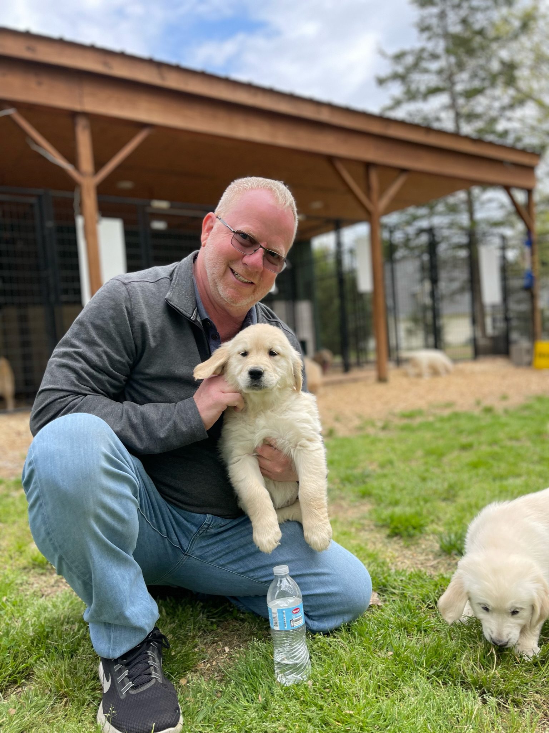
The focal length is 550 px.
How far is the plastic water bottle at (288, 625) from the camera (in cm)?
176.4
